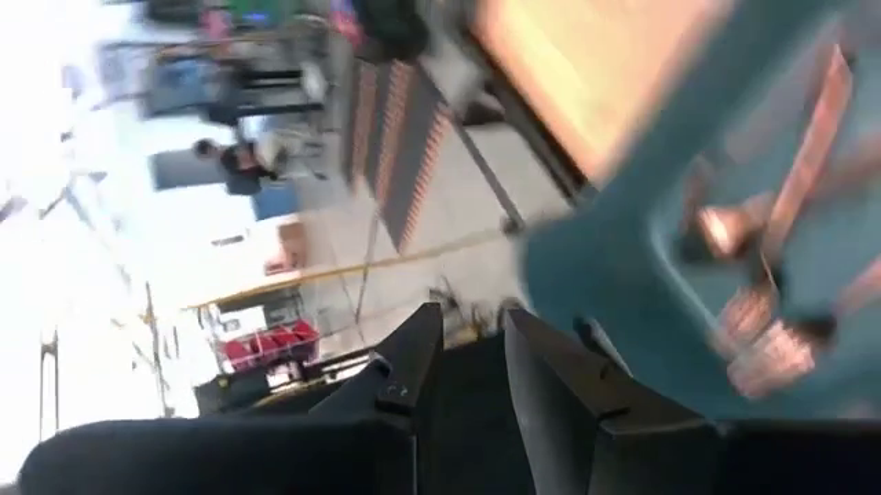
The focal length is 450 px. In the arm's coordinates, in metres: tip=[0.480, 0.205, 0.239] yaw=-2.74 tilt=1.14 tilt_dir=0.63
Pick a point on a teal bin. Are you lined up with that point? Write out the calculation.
Teal bin: at (771, 206)
Going straight down, the gripper lands: right of the image
Gap right in the image ≈ -0.067 m
Gap up in the image ≈ -0.046 m
Image right, in the arm's axes = (cos(yaw), sin(yaw)) = (cos(-2.74), sin(-2.74)) = (-0.920, -0.391)
Image up, in the arm's axes = (-sin(yaw), cos(yaw)) = (0.391, -0.920)
Move = gap right · image right + gap up · image up = -0.067 · (-0.920, -0.391) + (-0.046) · (0.391, -0.920) = (0.044, 0.069) m
Target = tip + move = (0.480, 0.205) + (0.044, 0.069) = (0.524, 0.274) m
Length of the move = √(0.044² + 0.069²) = 0.082 m
Lined up (within 0.02 m)? 0.082 ≥ 0.02, so no
